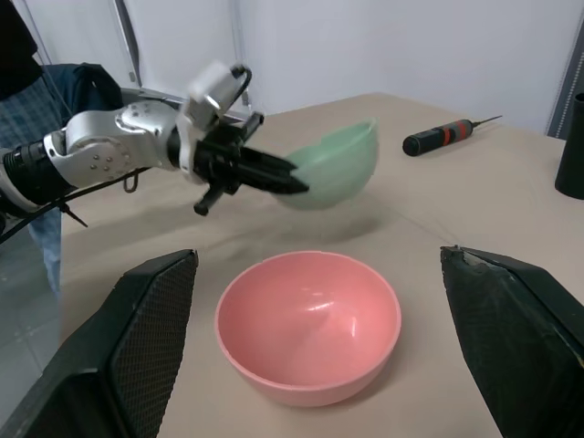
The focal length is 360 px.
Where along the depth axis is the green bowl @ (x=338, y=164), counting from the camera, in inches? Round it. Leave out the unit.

13

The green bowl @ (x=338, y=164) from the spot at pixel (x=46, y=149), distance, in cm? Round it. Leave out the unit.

27

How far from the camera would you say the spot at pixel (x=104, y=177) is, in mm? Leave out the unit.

349

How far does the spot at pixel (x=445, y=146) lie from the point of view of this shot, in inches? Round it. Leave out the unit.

23

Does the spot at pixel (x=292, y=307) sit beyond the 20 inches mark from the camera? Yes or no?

no

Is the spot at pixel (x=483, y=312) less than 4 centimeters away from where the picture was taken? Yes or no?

no

